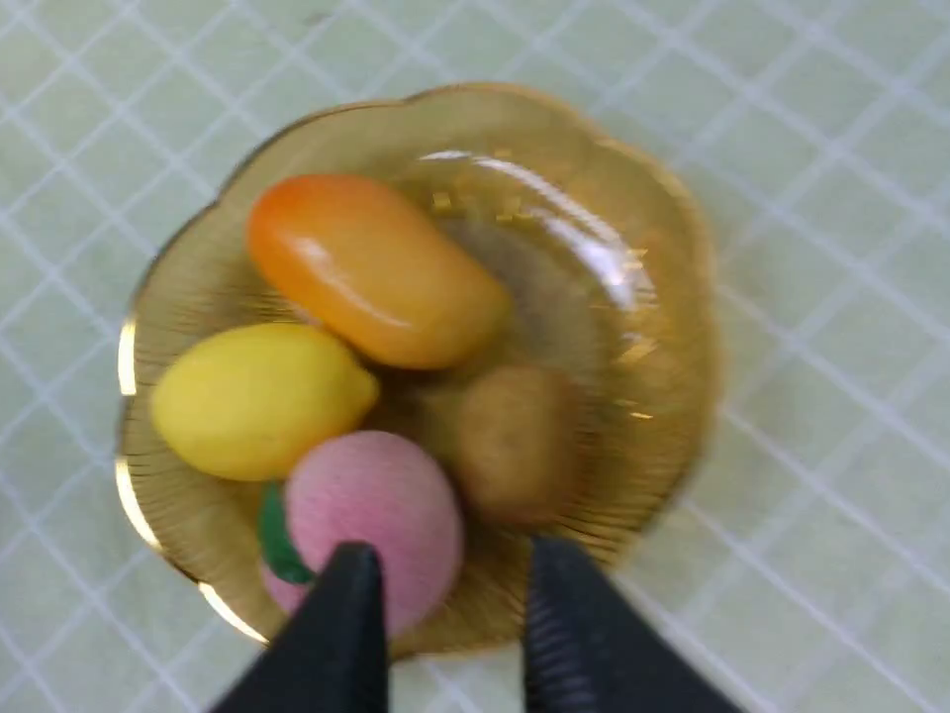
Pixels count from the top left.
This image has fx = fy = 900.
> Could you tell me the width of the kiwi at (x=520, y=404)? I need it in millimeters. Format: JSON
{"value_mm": 41}
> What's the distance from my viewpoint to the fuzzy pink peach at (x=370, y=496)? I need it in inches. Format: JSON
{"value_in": 10.7}
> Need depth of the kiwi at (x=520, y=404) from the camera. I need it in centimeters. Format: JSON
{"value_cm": 31.4}
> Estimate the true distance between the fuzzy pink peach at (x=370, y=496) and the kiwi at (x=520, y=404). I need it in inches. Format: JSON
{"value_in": 2.8}
